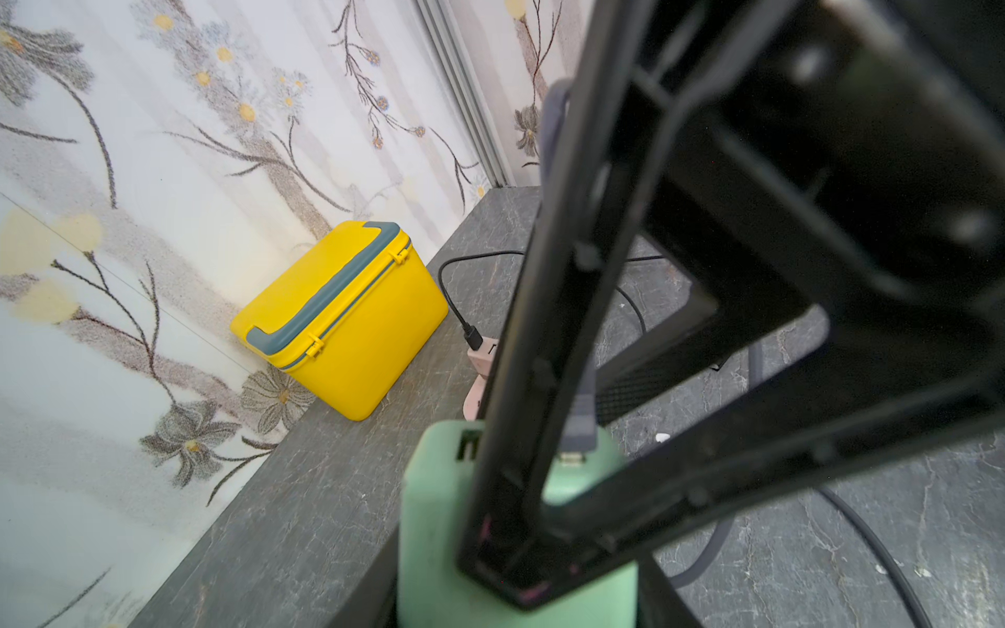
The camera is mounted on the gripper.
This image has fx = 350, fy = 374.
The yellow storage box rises 156 millimetres from the work surface.
